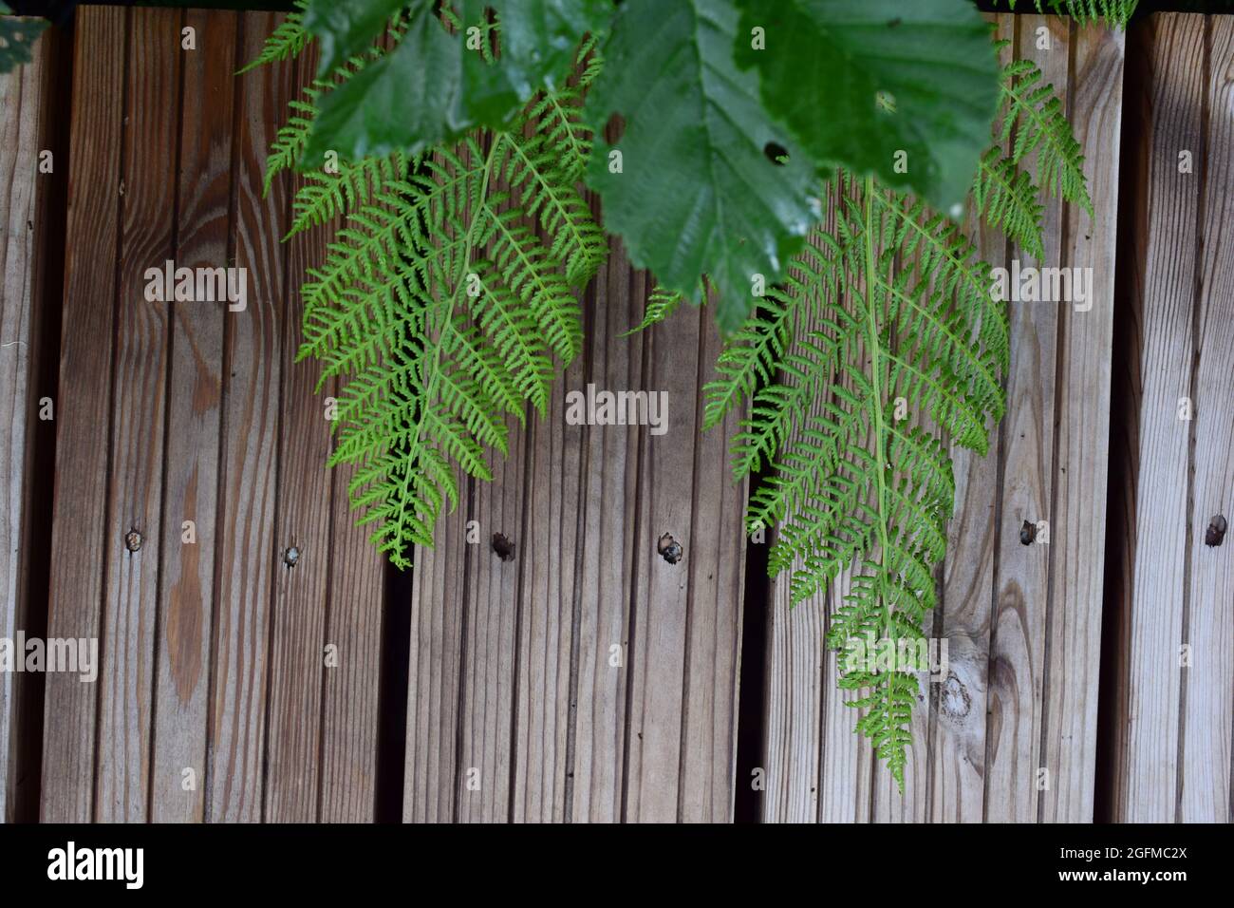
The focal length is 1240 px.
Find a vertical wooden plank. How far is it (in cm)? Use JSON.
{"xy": [139, 424], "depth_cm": 51.9}
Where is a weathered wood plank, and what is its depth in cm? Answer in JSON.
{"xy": [194, 431], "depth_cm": 51.9}
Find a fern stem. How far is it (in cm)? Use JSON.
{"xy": [879, 432], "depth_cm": 49.4}
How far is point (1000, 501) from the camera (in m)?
0.53
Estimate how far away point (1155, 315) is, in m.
0.53
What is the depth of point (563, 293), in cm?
48.5
